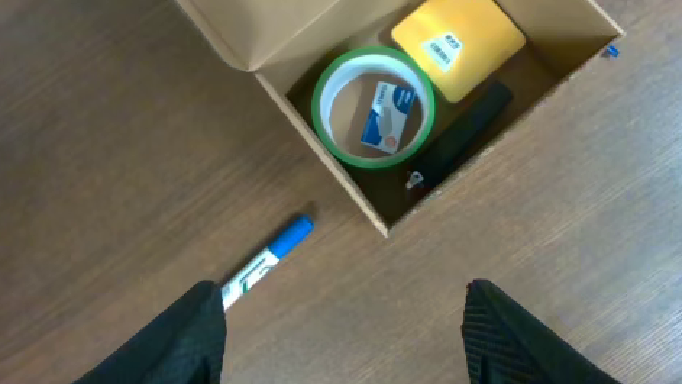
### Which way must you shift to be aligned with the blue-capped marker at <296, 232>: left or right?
left

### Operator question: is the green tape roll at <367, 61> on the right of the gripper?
yes

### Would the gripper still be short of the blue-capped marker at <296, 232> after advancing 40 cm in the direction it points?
no

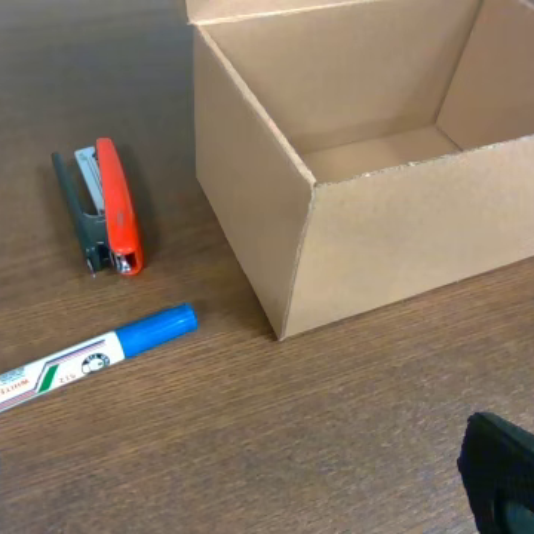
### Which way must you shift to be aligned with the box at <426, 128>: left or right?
right

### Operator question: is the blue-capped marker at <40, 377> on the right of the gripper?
no

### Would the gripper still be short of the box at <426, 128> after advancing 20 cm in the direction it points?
yes

